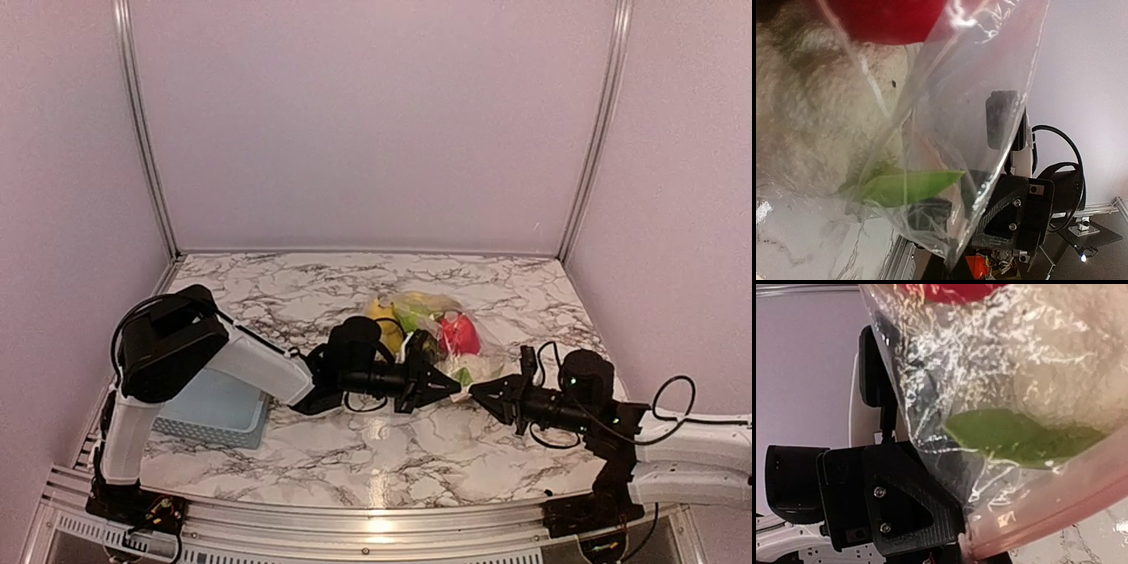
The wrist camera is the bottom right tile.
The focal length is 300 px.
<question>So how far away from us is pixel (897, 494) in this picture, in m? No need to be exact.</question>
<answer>around 0.16 metres</answer>
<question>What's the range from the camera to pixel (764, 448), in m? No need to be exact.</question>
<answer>around 0.76 metres</answer>
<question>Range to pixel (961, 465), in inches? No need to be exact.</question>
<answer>around 4 inches</answer>
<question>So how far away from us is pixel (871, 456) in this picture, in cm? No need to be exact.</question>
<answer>around 16 centimetres</answer>
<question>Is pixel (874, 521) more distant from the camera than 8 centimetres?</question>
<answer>yes</answer>
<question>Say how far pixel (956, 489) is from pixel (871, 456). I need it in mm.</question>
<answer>around 63 millimetres</answer>
